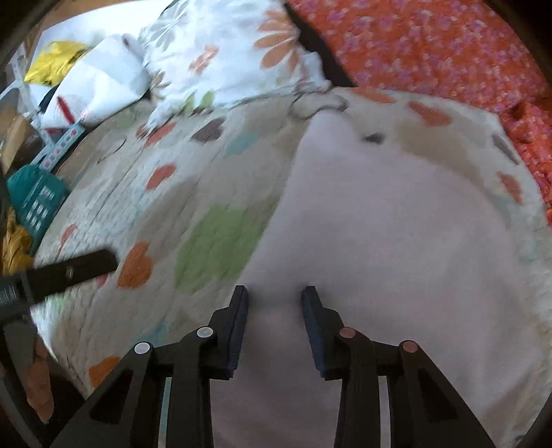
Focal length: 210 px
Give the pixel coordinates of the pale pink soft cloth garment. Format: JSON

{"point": [380, 234]}

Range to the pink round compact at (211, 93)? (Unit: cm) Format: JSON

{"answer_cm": null}

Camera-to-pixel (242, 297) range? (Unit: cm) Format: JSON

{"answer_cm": 11.0}

